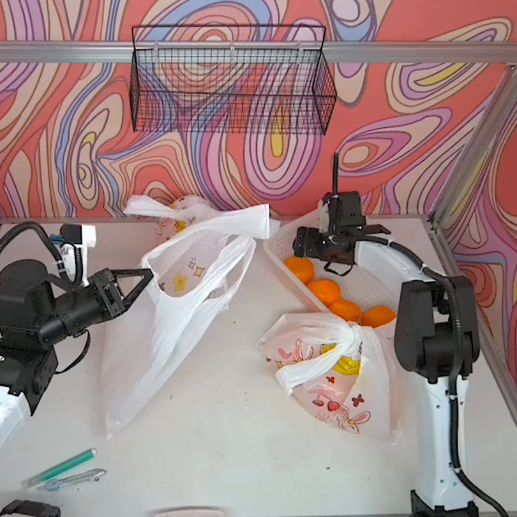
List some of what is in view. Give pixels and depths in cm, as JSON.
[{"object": "green pen", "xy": [30, 480], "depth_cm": 81.2}]
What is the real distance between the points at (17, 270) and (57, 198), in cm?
68.9
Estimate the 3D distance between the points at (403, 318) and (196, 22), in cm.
65.7
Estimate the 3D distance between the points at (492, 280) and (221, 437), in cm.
70.5
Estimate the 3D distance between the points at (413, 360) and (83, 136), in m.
0.833
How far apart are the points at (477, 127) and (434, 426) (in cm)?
74.1
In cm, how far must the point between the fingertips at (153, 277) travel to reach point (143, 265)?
2.4
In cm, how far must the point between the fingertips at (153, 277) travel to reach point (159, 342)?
9.9
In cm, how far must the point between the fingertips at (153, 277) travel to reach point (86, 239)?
11.5
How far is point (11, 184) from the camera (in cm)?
117.9
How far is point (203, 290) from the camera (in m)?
0.627
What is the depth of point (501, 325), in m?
1.027
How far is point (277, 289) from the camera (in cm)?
109.0
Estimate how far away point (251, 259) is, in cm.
60.6
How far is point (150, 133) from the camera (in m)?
1.079
